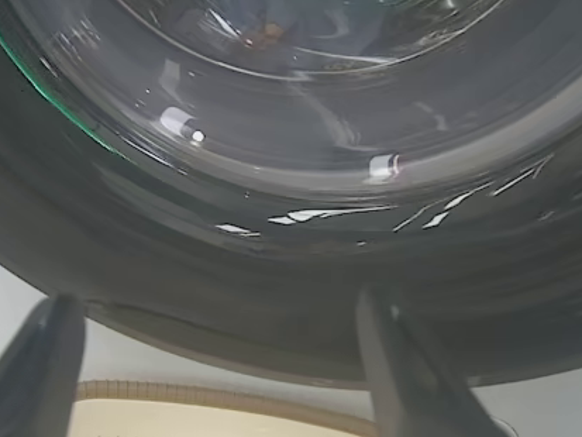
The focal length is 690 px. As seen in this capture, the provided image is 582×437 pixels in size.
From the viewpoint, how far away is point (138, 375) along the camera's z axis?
17.26 inches

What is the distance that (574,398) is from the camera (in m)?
0.475

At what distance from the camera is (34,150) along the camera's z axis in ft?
1.046

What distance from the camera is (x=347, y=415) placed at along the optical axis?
1.495 feet

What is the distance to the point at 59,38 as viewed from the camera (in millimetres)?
316

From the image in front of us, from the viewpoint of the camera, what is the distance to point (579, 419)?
0.494m

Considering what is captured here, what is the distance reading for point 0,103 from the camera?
312mm
